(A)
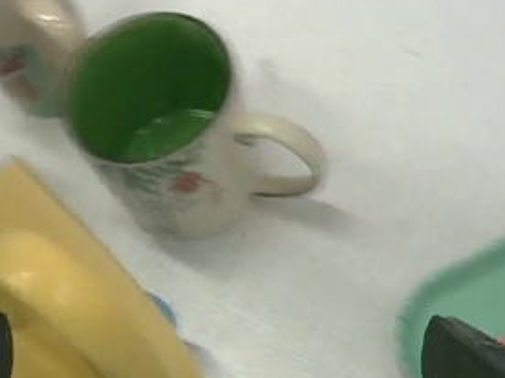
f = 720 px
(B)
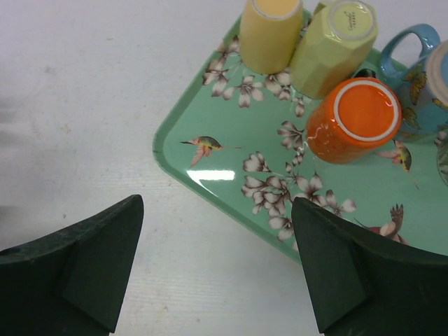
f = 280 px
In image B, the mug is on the right.
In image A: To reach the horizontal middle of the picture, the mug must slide right.
